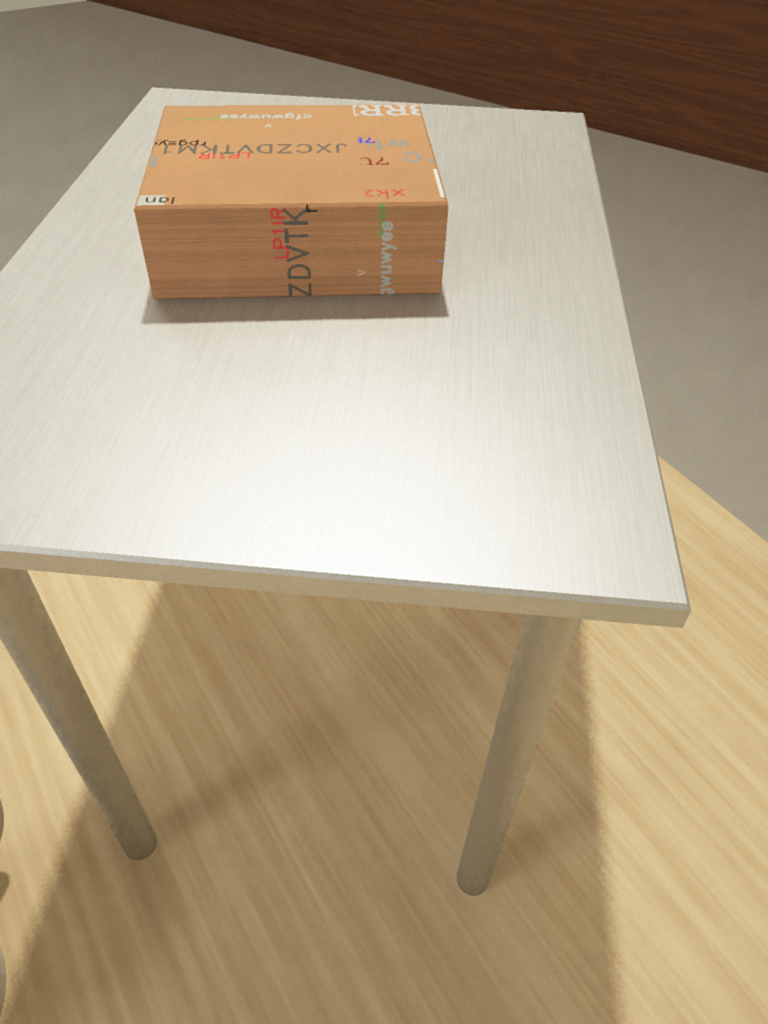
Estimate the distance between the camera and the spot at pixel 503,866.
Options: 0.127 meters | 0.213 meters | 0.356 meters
0.356 meters
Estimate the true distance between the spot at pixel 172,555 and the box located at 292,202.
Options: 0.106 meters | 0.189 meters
0.106 meters
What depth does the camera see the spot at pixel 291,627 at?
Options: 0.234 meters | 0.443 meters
0.443 meters
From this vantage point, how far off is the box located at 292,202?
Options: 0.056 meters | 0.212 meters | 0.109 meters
0.212 meters
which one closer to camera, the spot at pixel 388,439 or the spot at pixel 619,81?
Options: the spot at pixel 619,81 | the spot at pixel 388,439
the spot at pixel 388,439
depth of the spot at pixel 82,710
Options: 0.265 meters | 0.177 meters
0.265 meters
